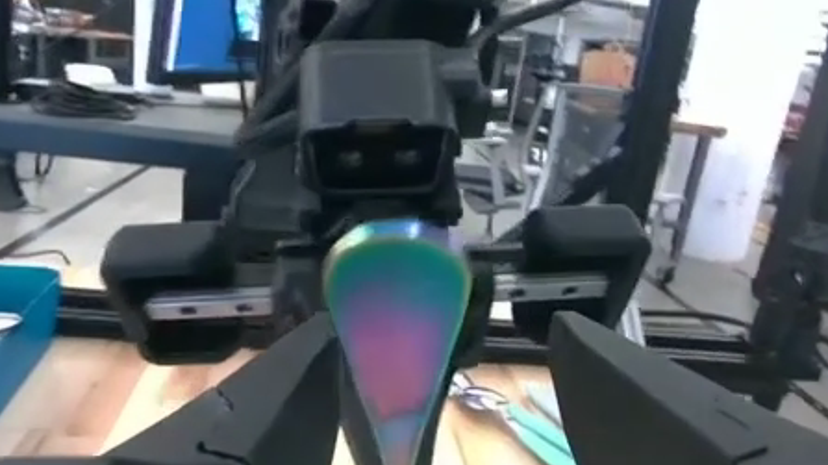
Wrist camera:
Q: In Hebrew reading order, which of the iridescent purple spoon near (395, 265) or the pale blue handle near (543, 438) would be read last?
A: the iridescent purple spoon
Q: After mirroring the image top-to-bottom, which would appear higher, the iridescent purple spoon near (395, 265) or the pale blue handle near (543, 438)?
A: the pale blue handle
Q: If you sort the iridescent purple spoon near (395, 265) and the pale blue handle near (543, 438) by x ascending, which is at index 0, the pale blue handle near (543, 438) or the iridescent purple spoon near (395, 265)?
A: the iridescent purple spoon
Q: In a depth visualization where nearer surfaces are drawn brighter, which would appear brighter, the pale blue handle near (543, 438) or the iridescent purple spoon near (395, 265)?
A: the iridescent purple spoon
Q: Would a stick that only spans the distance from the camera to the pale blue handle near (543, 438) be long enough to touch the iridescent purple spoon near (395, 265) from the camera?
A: yes
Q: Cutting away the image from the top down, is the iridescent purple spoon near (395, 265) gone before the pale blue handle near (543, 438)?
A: yes
